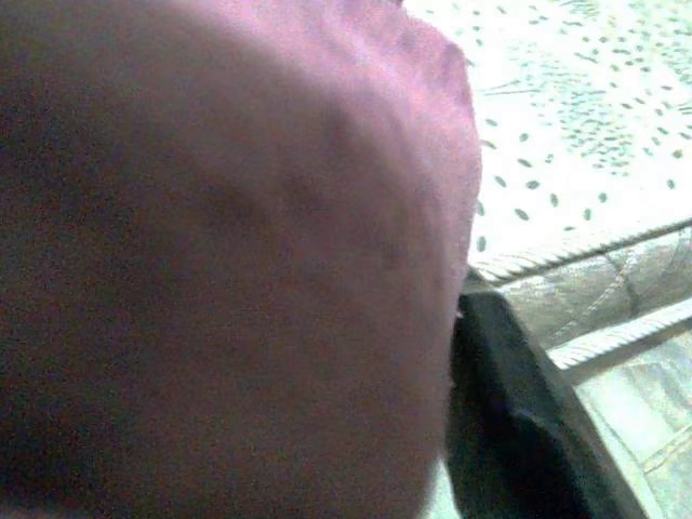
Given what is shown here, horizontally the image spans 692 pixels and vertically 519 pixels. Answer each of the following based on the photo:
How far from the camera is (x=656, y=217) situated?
0.205 m

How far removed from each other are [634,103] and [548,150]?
0.095 meters

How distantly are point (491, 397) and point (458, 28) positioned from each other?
229 mm

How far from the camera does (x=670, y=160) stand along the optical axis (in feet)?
0.766

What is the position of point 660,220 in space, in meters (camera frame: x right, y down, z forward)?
(0.148, -0.017, 0.205)

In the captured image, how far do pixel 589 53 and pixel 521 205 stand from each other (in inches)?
6.16

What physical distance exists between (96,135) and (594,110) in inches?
9.97

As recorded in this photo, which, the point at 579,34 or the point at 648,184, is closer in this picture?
the point at 648,184

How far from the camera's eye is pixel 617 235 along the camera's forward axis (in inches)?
7.48

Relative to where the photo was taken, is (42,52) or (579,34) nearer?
(42,52)

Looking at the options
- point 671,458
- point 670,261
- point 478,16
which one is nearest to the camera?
point 670,261

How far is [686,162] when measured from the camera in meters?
0.237

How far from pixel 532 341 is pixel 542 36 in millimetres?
256

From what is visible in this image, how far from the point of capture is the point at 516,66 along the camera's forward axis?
23.4 centimetres

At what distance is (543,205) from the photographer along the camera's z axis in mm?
184

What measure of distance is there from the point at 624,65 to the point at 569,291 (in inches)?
7.32

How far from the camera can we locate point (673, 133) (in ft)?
0.817

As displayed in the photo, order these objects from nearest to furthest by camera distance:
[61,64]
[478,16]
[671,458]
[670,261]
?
1. [61,64]
2. [670,261]
3. [478,16]
4. [671,458]

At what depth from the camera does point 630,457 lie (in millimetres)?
666

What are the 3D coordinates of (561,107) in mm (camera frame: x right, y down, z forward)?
(113, -77, 227)

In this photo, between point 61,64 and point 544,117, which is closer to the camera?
point 61,64

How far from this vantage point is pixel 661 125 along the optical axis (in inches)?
9.81

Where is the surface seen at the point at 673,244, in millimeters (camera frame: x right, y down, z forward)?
(151, -5, 201)
